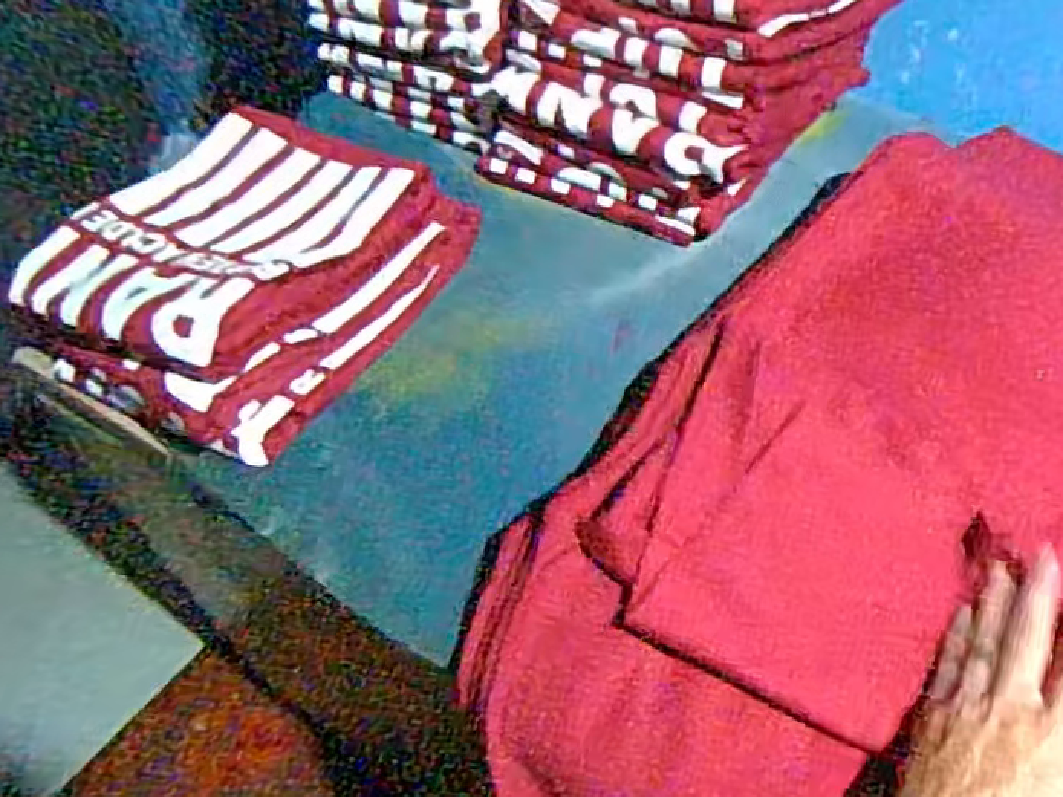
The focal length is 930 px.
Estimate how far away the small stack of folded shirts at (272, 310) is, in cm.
69.1
